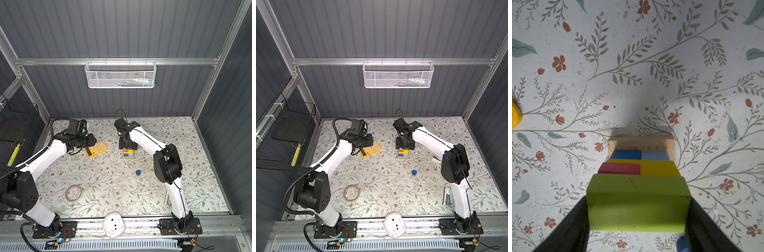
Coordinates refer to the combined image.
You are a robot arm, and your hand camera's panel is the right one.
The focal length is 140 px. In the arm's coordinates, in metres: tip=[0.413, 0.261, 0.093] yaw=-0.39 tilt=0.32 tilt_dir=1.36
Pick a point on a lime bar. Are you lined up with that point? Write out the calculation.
Lime bar: pixel (638, 200)
Where the gripper would land: (636, 203)
Error right in the picture ≈ 0.001 m
Error up in the picture ≈ 0.010 m
Picture right, in the arm's axes = (cos(yaw), sin(yaw)) = (cos(-0.39), sin(-0.39)) = (0.925, -0.380)
Picture up, in the arm's axes = (-sin(yaw), cos(yaw)) = (0.380, 0.925)
Move = error right × picture right + error up × picture up = 0.001 × (0.925, -0.380) + 0.010 × (0.380, 0.925) = (0.005, 0.009) m
Goal = tip + move = (0.413, 0.261) + (0.005, 0.009) = (0.418, 0.270) m
Distance to move = √(0.005² + 0.009²) = 0.010 m
Lined up (within 0.02 m)? 0.010 < 0.02, so yes
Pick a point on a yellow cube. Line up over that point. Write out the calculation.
Yellow cube: pixel (658, 169)
Where the gripper would land: (636, 203)
Error right in the picture ≈ 0.016 m
Error up in the picture ≈ 0.014 m
Picture right, in the arm's axes = (cos(yaw), sin(yaw)) = (cos(-0.39), sin(-0.39)) = (0.925, -0.380)
Picture up, in the arm's axes = (-sin(yaw), cos(yaw)) = (0.380, 0.925)
Move = error right × picture right + error up × picture up = 0.016 × (0.925, -0.380) + 0.014 × (0.380, 0.925) = (0.020, 0.007) m
Goal = tip + move = (0.413, 0.261) + (0.020, 0.007) = (0.433, 0.268) m
Distance to move = √(0.020² + 0.007²) = 0.021 m
Lined up before moving (within 0.02 m)? 0.021 ≥ 0.02, so no
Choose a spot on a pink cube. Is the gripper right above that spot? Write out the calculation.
Pink cube: pixel (619, 168)
Where the gripper would land: (636, 203)
Error right in the picture ≈ -0.014 m
Error up in the picture ≈ 0.017 m
Picture right, in the arm's axes = (cos(yaw), sin(yaw)) = (cos(-0.39), sin(-0.39)) = (0.925, -0.380)
Picture up, in the arm's axes = (-sin(yaw), cos(yaw)) = (0.380, 0.925)
Move = error right × picture right + error up × picture up = -0.014 × (0.925, -0.380) + 0.017 × (0.380, 0.925) = (-0.006, 0.021) m
Goal = tip + move = (0.413, 0.261) + (-0.006, 0.021) = (0.407, 0.282) m
Distance to move = √((-0.006)² + 0.021²) = 0.022 m
Lined up (within 0.02 m)? 0.022 ≥ 0.02, so no
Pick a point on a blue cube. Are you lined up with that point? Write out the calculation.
Blue cube: pixel (624, 154)
Where the gripper would land: (636, 203)
Error right in the picture ≈ -0.016 m
Error up in the picture ≈ 0.012 m
Picture right, in the arm's axes = (cos(yaw), sin(yaw)) = (cos(-0.39), sin(-0.39)) = (0.925, -0.380)
Picture up, in the arm's axes = (-sin(yaw), cos(yaw)) = (0.380, 0.925)
Move = error right × picture right + error up × picture up = -0.016 × (0.925, -0.380) + 0.012 × (0.380, 0.925) = (-0.010, 0.017) m
Goal = tip + move = (0.413, 0.261) + (-0.010, 0.017) = (0.403, 0.278) m
Distance to move = √((-0.010)² + 0.017²) = 0.01972 m
Lined up (within 0.02 m)? 0.01972 < 0.02, so yes
